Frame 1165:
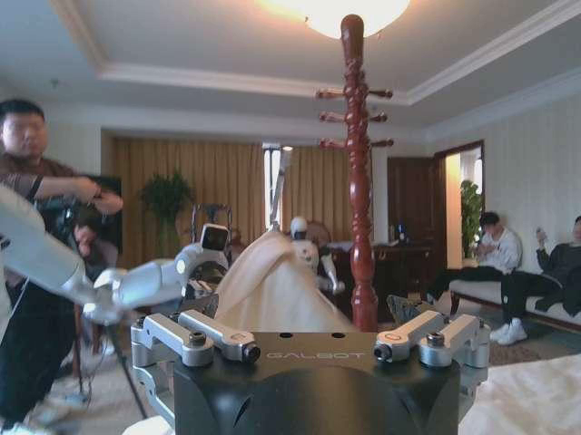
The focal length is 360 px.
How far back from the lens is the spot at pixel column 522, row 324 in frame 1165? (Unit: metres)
3.03 m.
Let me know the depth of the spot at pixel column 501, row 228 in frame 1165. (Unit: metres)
4.00 m.
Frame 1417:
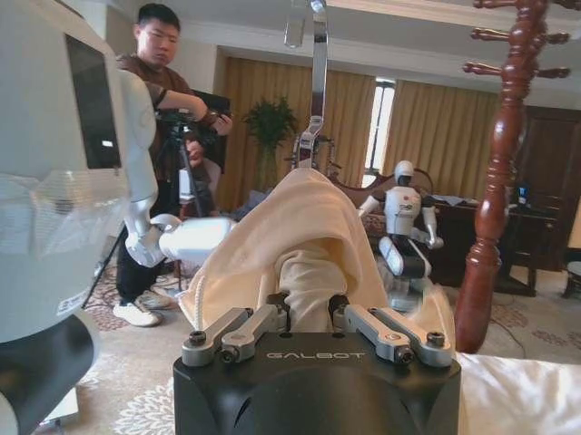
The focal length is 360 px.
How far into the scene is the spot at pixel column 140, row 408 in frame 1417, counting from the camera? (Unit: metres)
1.36 m.
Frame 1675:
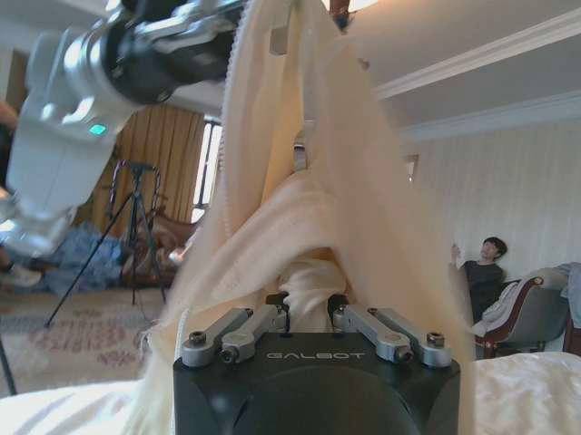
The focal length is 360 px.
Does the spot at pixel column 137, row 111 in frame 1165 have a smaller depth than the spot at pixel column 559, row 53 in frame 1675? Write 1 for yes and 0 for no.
0
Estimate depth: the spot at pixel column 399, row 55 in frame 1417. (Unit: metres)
4.27 m.
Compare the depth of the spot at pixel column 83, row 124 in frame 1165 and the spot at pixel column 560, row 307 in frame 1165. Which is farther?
The spot at pixel column 83, row 124 in frame 1165.
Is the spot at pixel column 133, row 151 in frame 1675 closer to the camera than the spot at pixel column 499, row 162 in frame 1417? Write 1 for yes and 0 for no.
0
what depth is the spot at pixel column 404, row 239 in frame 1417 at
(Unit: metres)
2.85 m.
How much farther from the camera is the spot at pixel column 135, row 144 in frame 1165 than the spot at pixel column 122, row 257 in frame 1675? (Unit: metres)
1.20 m.
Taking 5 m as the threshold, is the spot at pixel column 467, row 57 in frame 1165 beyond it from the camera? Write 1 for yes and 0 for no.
0
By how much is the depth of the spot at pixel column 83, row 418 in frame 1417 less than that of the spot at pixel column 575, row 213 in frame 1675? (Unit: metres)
1.75 m.
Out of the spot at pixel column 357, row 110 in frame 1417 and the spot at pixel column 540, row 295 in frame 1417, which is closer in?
The spot at pixel column 540, row 295 in frame 1417.
